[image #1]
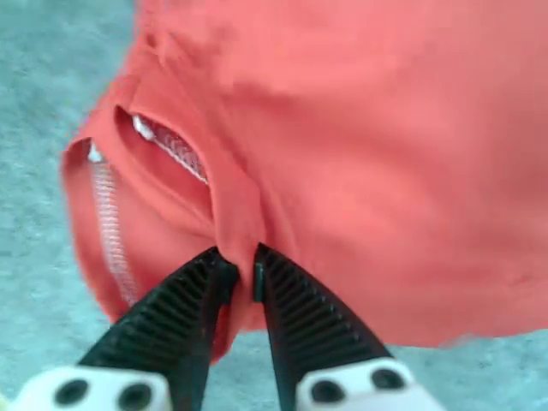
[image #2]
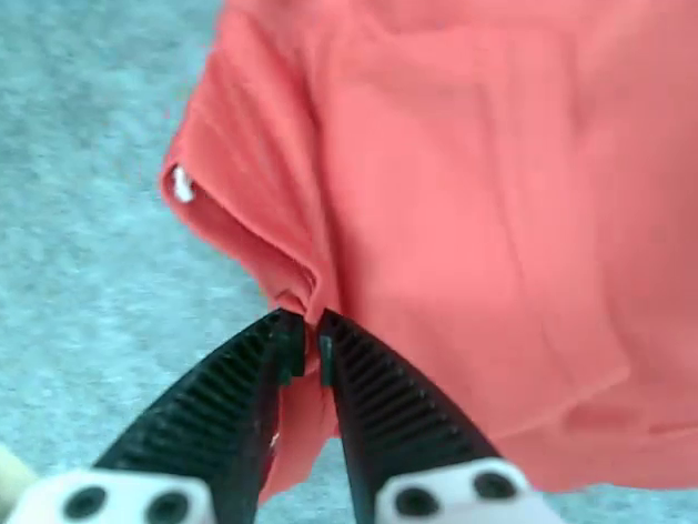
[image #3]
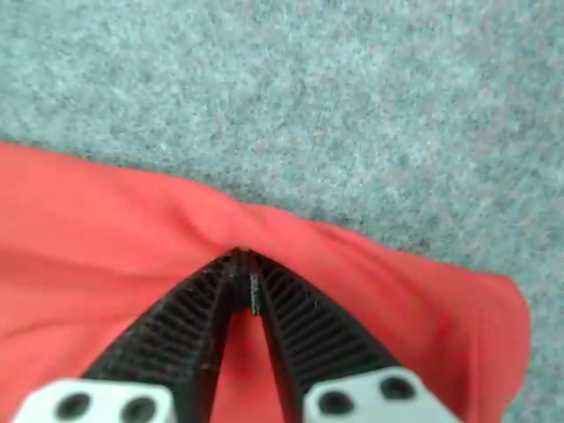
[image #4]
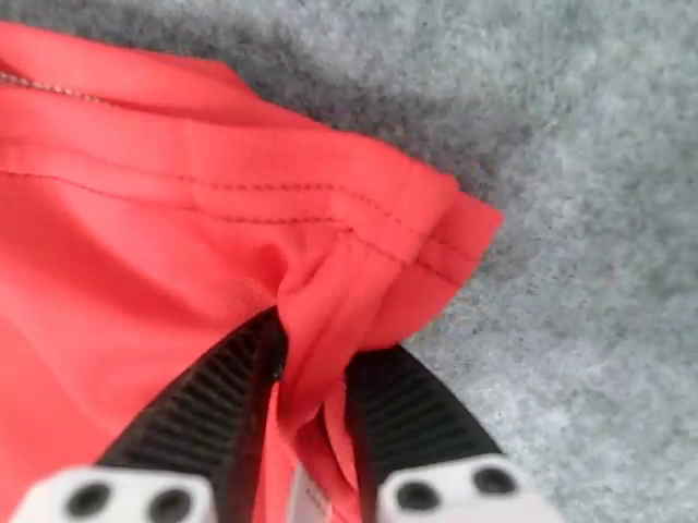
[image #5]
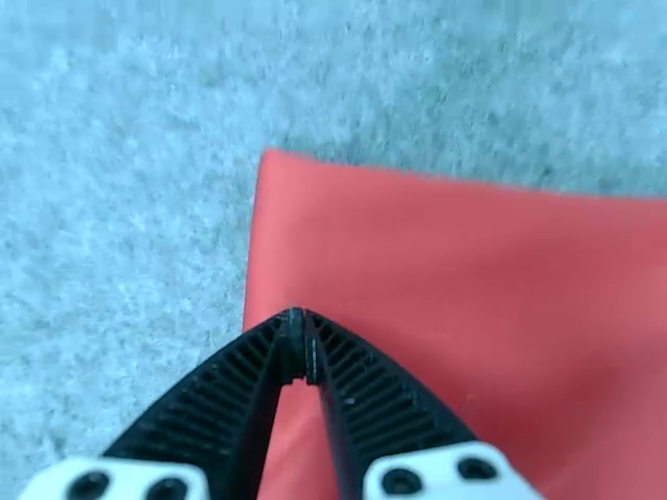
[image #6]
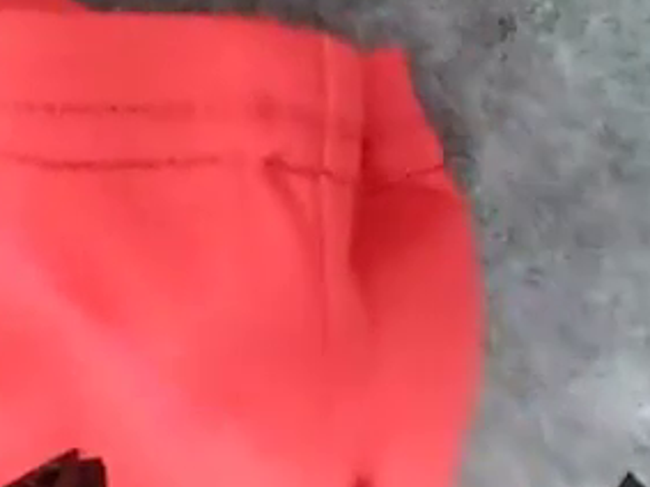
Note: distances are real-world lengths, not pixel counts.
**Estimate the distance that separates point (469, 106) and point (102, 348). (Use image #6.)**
6.8 cm.

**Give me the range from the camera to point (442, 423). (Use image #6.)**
16.9 cm.

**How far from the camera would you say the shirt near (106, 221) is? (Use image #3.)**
11.6 cm.

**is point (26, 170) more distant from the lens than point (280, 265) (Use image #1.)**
Yes.

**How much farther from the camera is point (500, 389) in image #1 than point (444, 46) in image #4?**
10.7 cm.

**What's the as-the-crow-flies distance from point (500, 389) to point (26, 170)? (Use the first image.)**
24.6 cm.

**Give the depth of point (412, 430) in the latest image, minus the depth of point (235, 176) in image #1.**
2.9 cm.

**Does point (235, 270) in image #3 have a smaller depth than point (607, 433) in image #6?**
Yes.

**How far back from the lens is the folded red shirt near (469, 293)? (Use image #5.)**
13.6 cm.

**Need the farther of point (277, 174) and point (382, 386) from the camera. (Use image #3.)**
Point (277, 174).

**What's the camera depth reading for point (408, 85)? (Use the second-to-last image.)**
15.0 cm.

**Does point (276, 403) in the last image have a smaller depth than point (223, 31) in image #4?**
No.

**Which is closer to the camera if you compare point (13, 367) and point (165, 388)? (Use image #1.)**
Point (165, 388).

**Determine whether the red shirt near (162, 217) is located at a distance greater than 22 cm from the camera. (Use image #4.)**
No.

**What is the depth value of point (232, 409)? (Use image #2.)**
9.4 cm.

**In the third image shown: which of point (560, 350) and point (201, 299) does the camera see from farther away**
Point (560, 350).

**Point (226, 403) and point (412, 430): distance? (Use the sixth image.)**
3.0 cm.

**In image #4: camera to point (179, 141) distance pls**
11.1 cm.

